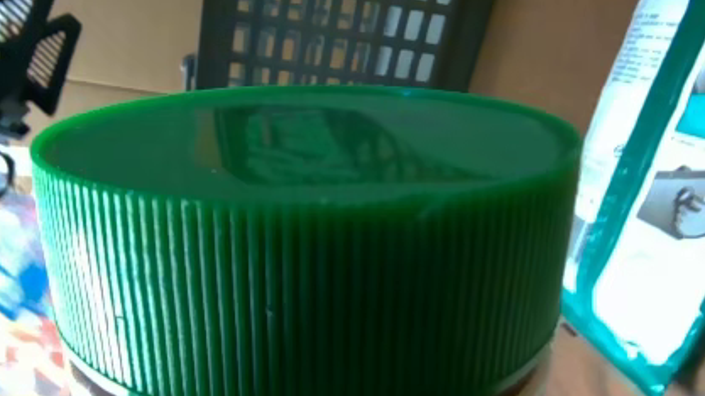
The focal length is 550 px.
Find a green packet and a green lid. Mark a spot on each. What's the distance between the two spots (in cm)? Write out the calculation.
Green packet: pixel (658, 269), depth ≈ 27.7 cm
Green lid: pixel (308, 232), depth ≈ 4.9 cm
Offset across the image ≈ 18.3 cm
Depth offset = 27.7 - 4.9 = 22.8 cm
Total distance = √(offset across the image² + depth offset²) = √(18.3² + 22.8²) = 29.2 cm
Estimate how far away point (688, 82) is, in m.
0.270
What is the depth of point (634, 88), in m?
0.305
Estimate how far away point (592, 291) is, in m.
0.322
